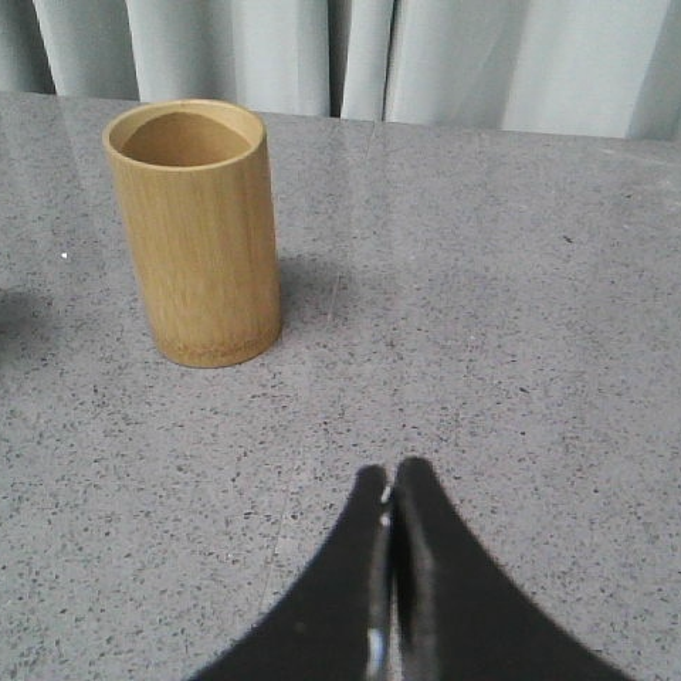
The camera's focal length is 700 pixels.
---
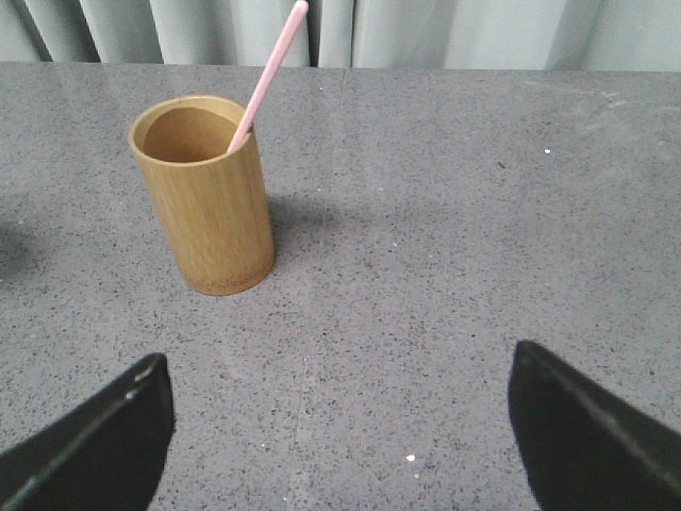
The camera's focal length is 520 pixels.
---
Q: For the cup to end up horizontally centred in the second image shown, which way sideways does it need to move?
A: right
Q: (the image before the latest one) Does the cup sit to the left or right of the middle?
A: left
